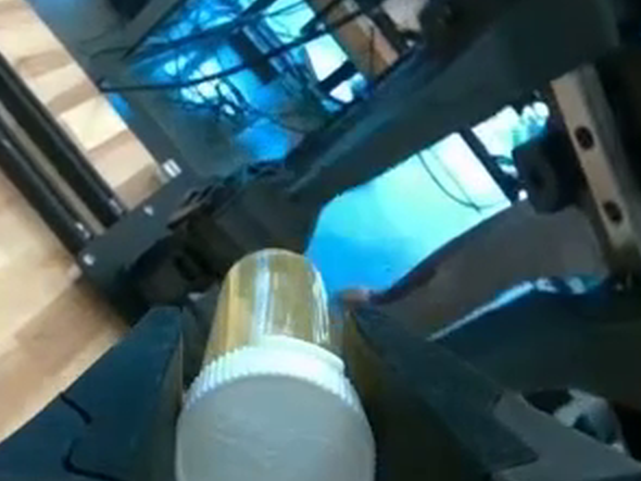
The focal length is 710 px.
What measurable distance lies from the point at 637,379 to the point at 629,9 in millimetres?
88

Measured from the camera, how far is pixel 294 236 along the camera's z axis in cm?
51.2

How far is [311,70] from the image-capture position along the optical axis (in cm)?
294.9

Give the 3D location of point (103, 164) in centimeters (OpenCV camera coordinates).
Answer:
(-20.7, -7.2, 64.5)

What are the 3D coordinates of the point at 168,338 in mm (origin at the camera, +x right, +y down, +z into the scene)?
(-20, 13, 90)

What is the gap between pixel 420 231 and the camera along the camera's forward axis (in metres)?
3.29

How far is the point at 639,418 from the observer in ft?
0.73

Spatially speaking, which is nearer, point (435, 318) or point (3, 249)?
point (3, 249)

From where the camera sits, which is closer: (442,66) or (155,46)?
(442,66)

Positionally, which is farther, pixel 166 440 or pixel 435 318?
pixel 435 318

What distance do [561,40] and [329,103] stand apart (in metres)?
2.86

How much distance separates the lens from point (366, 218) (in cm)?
308.2

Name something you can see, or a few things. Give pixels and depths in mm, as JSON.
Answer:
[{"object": "white cap", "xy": [272, 390], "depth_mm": 80}]

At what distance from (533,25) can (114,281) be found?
0.45 m

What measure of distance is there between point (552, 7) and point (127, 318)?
1.518 ft

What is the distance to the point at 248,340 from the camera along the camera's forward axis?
0.292 feet

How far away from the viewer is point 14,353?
18.24 inches

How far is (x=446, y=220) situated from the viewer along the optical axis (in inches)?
136.26
